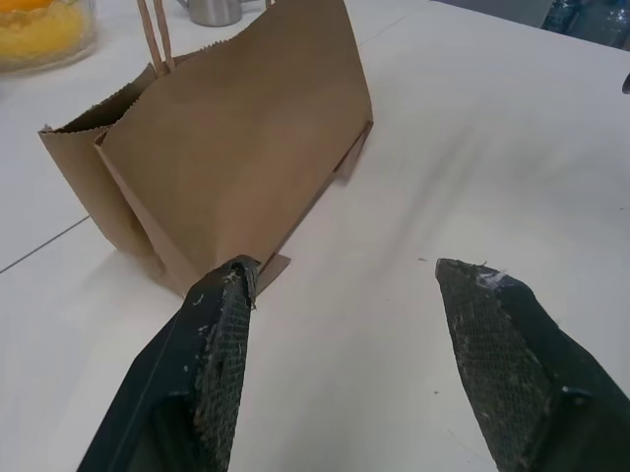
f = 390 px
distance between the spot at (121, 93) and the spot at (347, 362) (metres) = 0.181
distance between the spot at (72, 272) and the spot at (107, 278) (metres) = 0.026
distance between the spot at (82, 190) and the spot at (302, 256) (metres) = 0.141
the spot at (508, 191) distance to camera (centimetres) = 32.7
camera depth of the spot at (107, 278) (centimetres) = 25.6
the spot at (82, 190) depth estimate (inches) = 7.2
